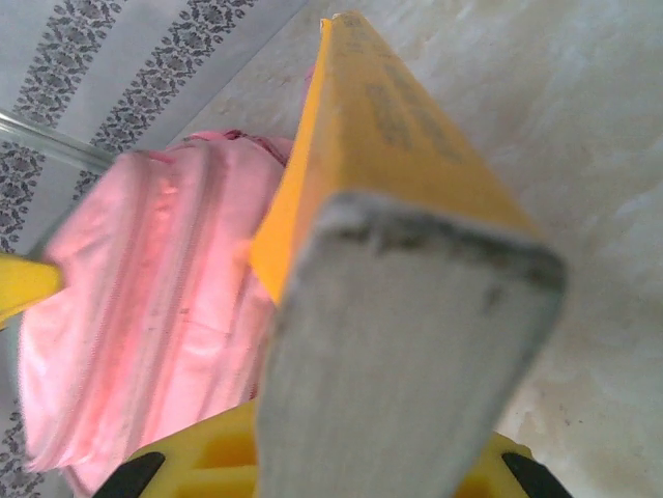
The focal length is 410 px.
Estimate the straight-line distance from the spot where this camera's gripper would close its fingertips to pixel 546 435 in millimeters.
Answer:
170

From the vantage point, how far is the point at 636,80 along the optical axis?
0.741 feet

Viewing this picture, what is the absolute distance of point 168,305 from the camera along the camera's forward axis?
0.831ft

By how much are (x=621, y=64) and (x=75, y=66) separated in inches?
30.28

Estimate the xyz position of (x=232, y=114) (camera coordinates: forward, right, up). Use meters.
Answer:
(0.622, -0.152, 0.212)

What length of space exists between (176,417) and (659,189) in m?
0.303

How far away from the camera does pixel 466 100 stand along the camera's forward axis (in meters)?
0.307

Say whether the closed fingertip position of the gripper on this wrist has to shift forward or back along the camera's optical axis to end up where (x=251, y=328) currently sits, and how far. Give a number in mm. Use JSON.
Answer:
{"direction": "forward", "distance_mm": 166}

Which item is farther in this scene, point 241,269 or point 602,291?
point 241,269

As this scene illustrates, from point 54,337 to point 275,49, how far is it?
19.14 inches

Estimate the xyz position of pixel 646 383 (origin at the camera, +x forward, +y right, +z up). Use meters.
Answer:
(0.186, 0.146, -0.060)

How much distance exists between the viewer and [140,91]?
28.50 inches

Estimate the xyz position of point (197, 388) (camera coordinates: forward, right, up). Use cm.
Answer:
(25.8, -8.5, -8.6)

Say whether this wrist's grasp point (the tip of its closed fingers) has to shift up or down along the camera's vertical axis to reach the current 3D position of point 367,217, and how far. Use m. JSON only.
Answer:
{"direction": "up", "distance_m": 0.039}

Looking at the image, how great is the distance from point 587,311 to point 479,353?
20.3cm

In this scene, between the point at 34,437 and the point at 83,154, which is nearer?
the point at 34,437

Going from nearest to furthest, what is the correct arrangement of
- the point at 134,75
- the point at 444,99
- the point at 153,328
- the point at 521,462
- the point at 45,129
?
the point at 521,462 → the point at 153,328 → the point at 444,99 → the point at 134,75 → the point at 45,129

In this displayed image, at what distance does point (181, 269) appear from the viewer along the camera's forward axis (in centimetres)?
25.4

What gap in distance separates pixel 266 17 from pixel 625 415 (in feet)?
2.089

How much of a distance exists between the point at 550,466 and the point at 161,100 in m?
0.789

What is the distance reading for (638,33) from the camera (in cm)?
23.2

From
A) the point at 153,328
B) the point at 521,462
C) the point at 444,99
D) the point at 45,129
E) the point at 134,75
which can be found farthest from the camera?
the point at 45,129

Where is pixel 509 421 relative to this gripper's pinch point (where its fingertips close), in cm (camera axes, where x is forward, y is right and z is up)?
(13.0, 9.7, -5.7)

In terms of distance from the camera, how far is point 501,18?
1.000 feet

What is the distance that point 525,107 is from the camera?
0.885ft

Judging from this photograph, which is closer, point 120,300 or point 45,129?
point 120,300

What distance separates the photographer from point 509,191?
26.3 cm
